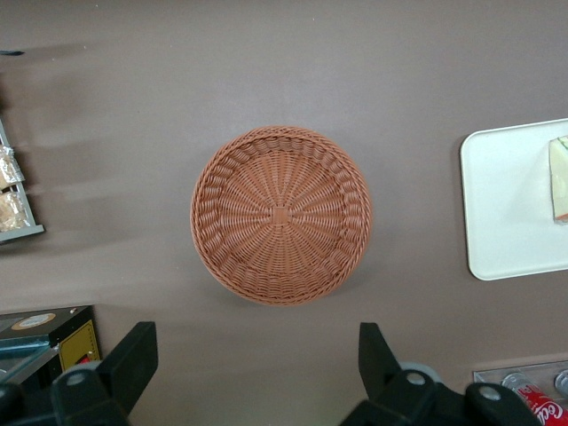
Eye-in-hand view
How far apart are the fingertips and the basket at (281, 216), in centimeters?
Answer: 44.1 cm
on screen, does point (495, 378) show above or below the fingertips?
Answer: below
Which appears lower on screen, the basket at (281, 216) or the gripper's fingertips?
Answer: the gripper's fingertips
